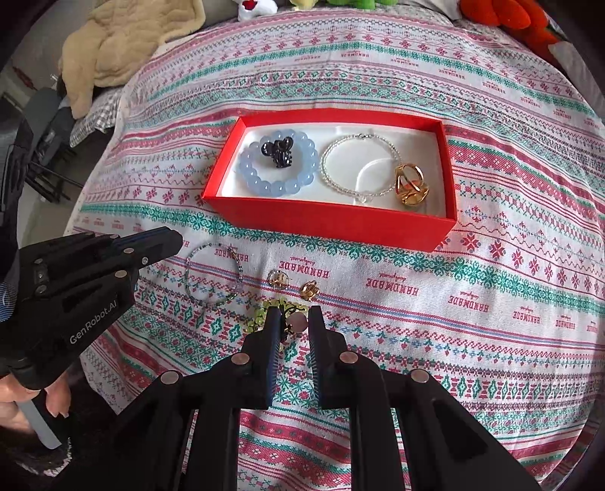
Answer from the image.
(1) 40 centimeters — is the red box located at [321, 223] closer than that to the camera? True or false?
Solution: true
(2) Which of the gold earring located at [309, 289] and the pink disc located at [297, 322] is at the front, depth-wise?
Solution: the pink disc
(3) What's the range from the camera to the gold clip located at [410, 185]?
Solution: roughly 13.5 centimeters
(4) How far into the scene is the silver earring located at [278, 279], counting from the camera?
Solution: roughly 19.2 centimeters
